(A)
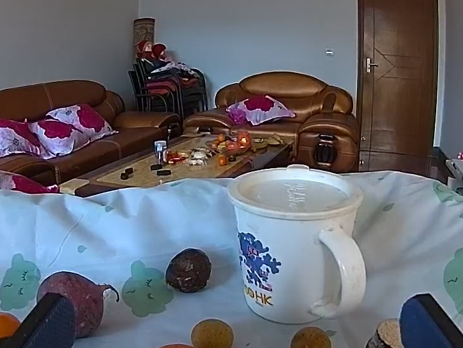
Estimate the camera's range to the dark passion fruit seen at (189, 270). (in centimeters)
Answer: Approximately 32.0 cm
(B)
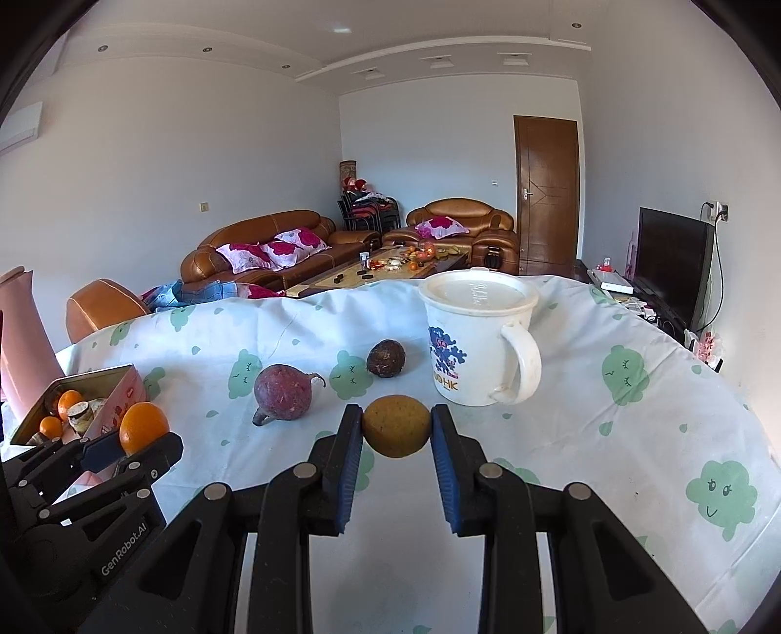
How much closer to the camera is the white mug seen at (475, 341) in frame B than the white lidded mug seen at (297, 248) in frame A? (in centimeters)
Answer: 3.8 cm
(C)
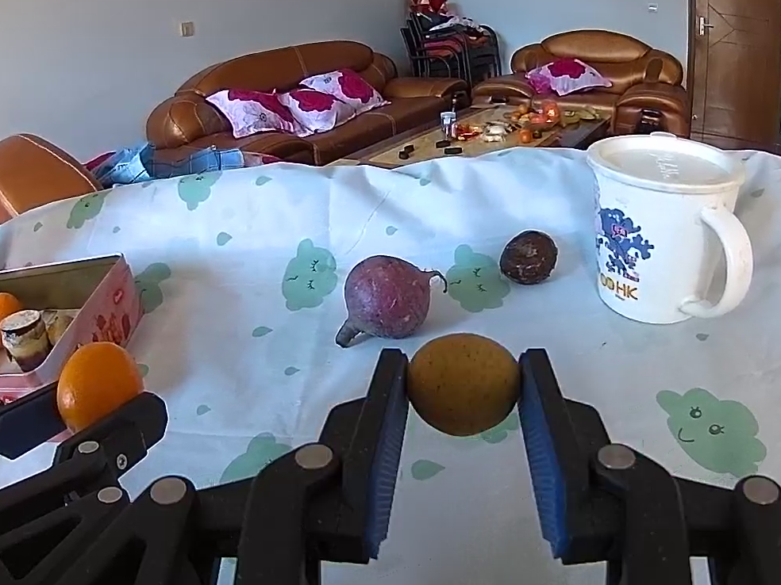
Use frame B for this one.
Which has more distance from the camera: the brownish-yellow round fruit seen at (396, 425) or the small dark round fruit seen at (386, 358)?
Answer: The small dark round fruit
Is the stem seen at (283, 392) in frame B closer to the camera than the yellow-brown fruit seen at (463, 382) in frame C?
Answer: No
